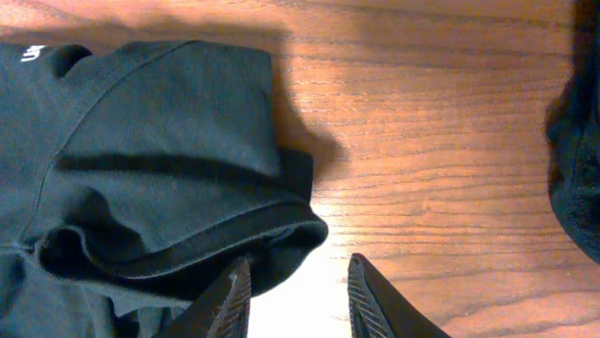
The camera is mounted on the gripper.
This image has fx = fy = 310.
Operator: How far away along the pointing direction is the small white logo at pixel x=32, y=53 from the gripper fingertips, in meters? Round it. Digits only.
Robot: 0.11
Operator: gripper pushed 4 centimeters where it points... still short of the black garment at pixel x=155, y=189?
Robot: yes
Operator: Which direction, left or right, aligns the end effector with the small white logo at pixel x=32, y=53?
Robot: left
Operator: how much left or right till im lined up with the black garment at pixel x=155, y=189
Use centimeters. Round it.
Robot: left: 7
